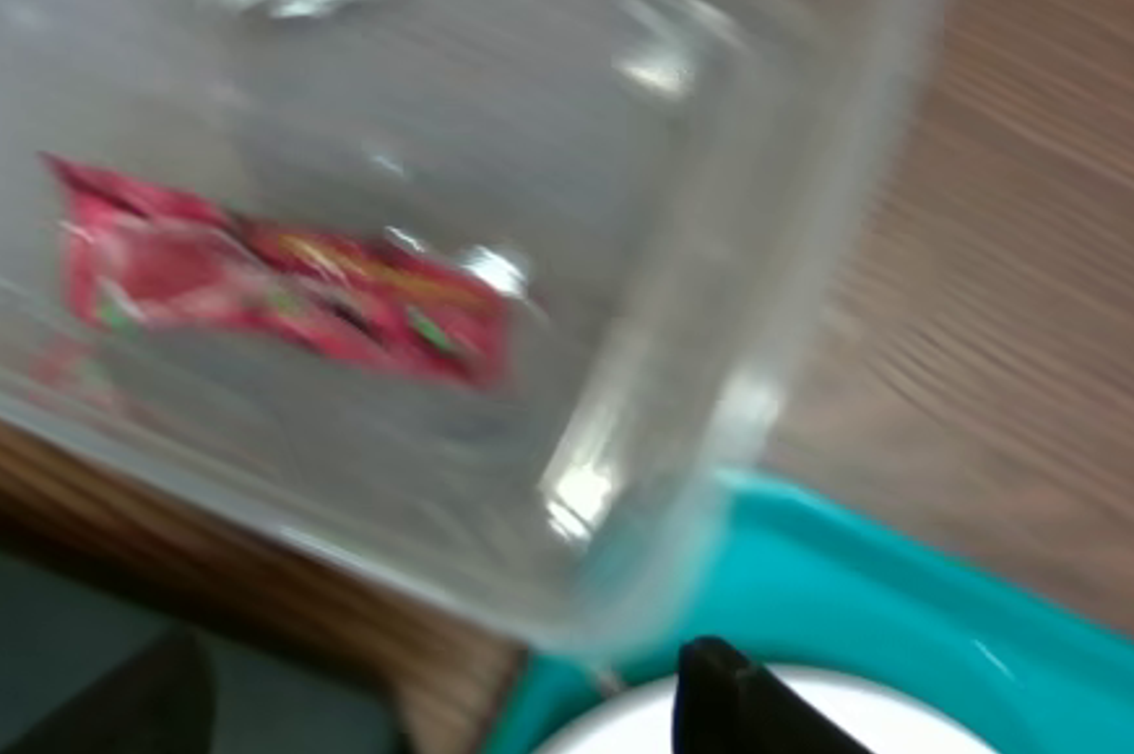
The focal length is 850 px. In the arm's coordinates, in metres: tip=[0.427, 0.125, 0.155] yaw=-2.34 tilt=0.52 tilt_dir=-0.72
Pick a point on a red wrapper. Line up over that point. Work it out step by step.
Red wrapper: at (175, 263)
Spot straight below the gripper: (454, 518)
Gap right in the image ≈ -0.084 m
Gap up in the image ≈ 0.073 m
Image right, in the arm's axes = (cos(yaw), sin(yaw)) = (cos(-2.34), sin(-2.34)) = (-0.696, -0.718)
Image up, in the arm's axes = (-sin(yaw), cos(yaw)) = (0.718, -0.696)
Move = gap right × image right + gap up × image up = -0.084 × (-0.696, -0.718) + 0.073 × (0.718, -0.696) = (0.111, 0.010) m
New position = tip + move = (0.427, 0.125) + (0.111, 0.010) = (0.538, 0.135) m
Length of the move = √(0.111² + 0.010²) = 0.111 m
Lined up before moving (within 0.02 m)? 0.111 ≥ 0.02, so no
